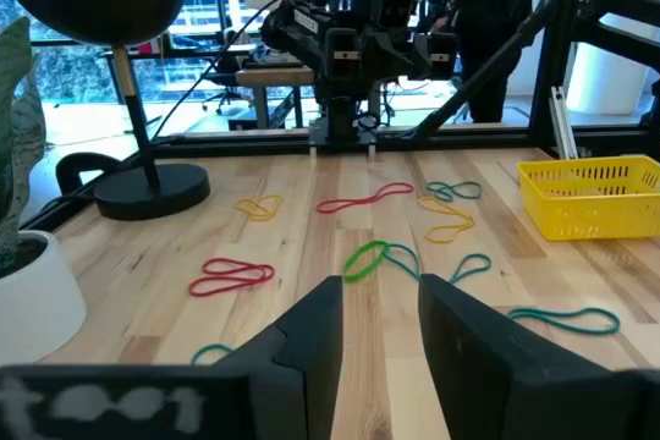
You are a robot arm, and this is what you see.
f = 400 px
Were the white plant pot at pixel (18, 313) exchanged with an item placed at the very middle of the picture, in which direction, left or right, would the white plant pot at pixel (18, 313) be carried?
Right

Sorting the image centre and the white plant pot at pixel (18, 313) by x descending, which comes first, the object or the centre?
The centre

